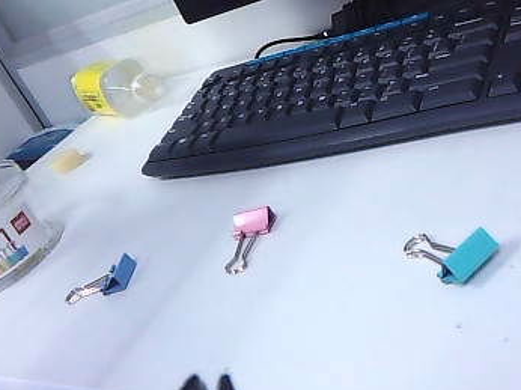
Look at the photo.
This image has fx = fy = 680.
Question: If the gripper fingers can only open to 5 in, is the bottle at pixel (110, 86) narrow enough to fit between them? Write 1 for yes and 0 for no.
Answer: 1

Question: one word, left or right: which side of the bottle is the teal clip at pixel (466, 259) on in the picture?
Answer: right

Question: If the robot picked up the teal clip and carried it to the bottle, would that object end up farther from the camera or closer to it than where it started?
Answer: farther

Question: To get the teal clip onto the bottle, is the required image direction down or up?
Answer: up

